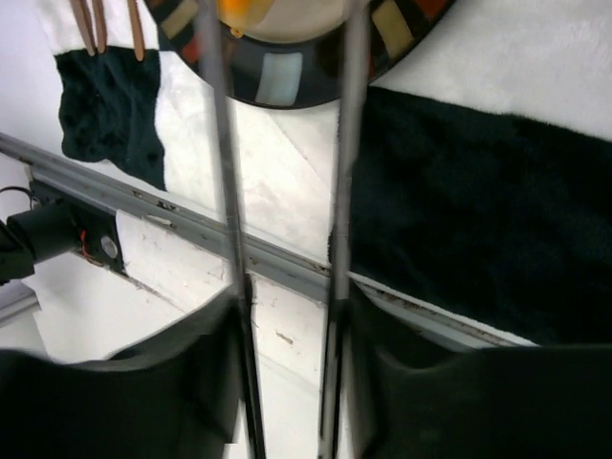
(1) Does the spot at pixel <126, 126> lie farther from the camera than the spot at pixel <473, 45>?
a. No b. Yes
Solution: b
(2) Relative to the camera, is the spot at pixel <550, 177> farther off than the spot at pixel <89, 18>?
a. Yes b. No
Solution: b
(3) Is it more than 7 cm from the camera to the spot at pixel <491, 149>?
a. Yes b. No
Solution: a
